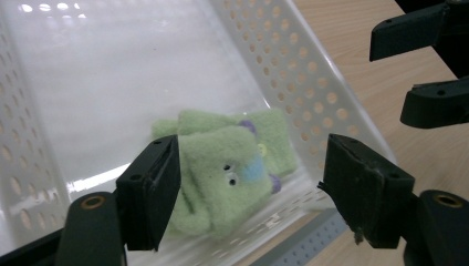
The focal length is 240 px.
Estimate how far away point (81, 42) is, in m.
0.206
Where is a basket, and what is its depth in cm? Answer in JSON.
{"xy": [113, 63], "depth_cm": 20.9}
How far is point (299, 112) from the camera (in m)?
0.228
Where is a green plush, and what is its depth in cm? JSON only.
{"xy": [225, 191], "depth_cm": 15.2}
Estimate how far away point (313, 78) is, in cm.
20.3
